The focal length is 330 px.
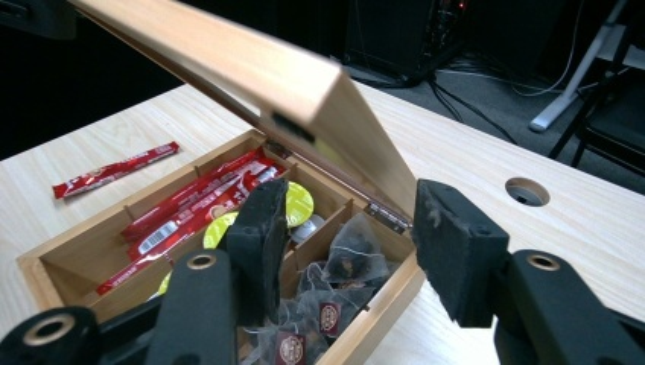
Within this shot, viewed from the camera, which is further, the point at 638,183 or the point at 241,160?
the point at 638,183

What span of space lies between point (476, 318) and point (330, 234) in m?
0.207

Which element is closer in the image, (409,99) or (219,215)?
(219,215)

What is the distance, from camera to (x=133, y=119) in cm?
51.5

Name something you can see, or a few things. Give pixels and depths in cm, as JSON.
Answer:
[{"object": "loose red packet", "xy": [114, 171], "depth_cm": 41.0}]

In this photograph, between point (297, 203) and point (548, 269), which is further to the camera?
point (297, 203)

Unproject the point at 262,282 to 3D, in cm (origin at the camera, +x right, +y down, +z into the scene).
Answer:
(-1.3, 2.2, 7.1)

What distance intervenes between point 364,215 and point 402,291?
74mm

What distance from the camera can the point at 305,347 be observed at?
21.3 centimetres

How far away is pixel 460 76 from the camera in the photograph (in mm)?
1968

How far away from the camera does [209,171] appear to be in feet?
1.083

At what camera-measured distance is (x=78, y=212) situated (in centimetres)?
37.8

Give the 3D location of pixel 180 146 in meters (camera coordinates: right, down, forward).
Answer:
(-0.199, -0.050, 0.464)

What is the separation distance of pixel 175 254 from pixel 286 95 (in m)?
0.236

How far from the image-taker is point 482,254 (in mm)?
70

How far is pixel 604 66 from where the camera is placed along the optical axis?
162.3cm

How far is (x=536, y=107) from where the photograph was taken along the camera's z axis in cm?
173.2

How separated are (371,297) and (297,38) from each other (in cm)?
176.2
